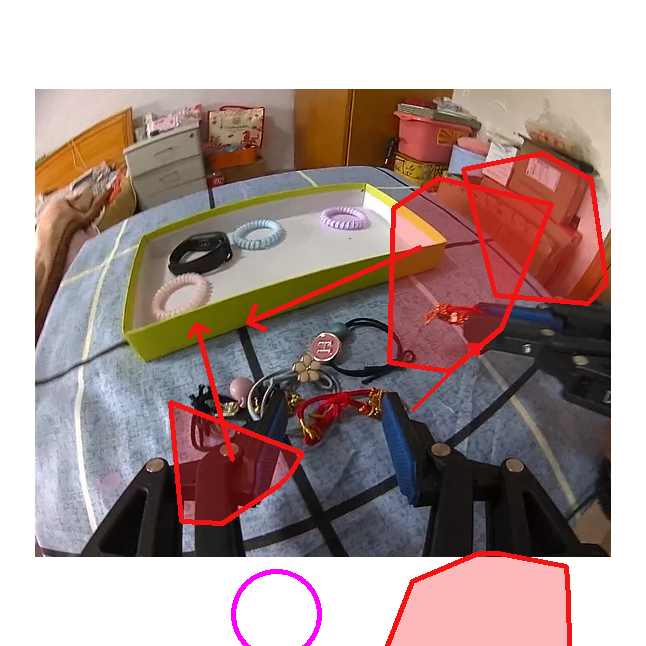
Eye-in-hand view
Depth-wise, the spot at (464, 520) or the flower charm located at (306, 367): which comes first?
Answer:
the spot at (464, 520)
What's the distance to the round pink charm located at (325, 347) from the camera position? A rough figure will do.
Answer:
167 mm
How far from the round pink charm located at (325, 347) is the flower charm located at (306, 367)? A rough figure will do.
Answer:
24 mm
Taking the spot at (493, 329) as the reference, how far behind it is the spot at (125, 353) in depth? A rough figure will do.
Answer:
49 mm
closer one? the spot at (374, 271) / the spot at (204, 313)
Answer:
the spot at (204, 313)
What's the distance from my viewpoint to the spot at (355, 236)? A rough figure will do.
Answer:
263 mm
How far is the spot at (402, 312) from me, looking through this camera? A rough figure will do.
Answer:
199 mm
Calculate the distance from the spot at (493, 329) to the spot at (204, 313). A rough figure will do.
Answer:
171 mm
